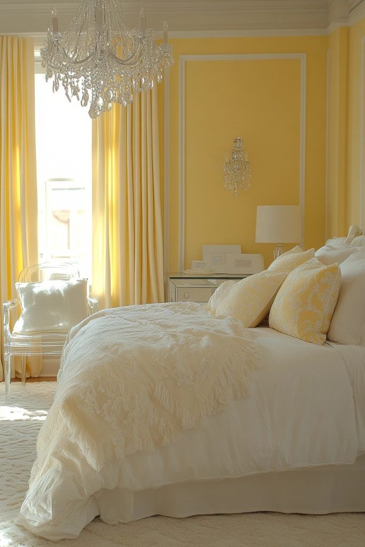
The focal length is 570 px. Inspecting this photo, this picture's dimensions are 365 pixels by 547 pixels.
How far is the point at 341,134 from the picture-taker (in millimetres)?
4641

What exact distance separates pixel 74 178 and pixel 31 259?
33.6 inches

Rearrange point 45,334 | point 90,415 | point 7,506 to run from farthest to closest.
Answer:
point 45,334, point 7,506, point 90,415

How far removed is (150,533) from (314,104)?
388cm

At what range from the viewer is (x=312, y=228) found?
4.98m

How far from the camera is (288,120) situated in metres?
4.94

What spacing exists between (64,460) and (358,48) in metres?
3.79

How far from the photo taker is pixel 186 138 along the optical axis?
4973 mm

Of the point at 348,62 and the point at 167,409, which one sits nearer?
the point at 167,409

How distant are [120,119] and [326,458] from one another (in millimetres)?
3496

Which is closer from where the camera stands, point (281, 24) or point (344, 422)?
point (344, 422)

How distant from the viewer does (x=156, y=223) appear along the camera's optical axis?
4.91 metres

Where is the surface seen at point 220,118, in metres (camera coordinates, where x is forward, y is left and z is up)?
(4.96, -0.34, 1.36)

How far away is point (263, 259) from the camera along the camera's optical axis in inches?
196

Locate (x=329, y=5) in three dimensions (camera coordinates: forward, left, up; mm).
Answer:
(4738, -1231, 2245)

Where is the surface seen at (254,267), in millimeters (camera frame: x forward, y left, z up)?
(4902, -625, 49)

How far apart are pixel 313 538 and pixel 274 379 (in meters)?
0.62

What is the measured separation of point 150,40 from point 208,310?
1.57 meters

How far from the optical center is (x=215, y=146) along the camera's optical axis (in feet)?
16.3

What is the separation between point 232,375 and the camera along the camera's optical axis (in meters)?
2.25

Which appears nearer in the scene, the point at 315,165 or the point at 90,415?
the point at 90,415

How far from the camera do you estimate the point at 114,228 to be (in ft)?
16.3

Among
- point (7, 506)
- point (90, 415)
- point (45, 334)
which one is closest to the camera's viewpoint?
point (90, 415)
